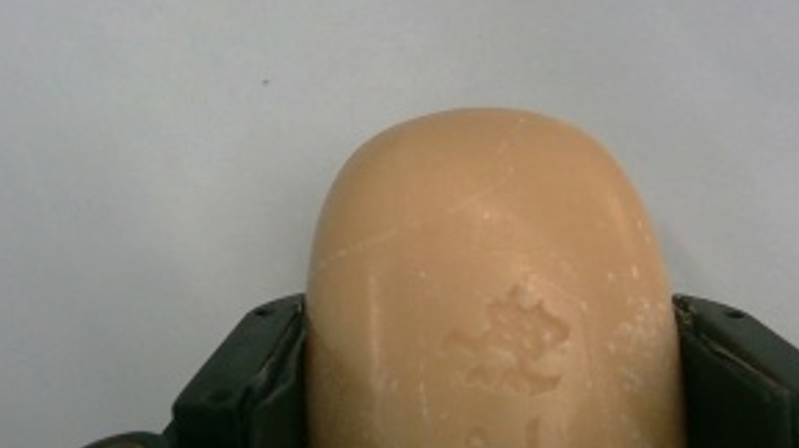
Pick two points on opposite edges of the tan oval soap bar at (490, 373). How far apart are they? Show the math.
Real size ~ 4.9 cm
Edge pixels: (308, 373), (675, 373)
Size in the image = 675 - 308 = 367 px
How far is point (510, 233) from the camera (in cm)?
7.3
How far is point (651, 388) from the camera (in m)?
0.076
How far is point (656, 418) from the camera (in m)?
0.077
